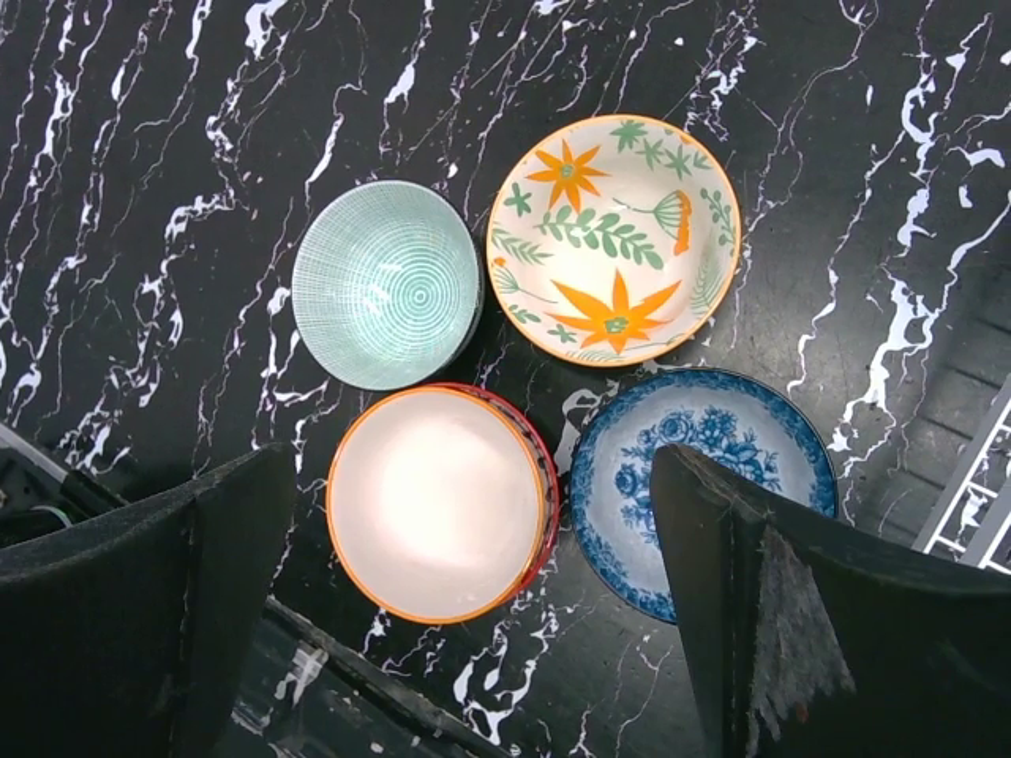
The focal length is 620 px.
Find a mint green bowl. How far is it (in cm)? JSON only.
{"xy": [387, 283], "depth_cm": 36.2}
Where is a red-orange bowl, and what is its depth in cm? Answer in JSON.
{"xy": [438, 504], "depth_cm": 32.0}
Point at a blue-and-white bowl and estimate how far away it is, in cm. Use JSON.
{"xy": [623, 472], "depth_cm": 32.6}
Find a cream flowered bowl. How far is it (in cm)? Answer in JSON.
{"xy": [613, 237], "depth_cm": 33.9}
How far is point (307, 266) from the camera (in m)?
0.346
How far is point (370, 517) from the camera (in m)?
0.322
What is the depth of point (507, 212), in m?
0.316
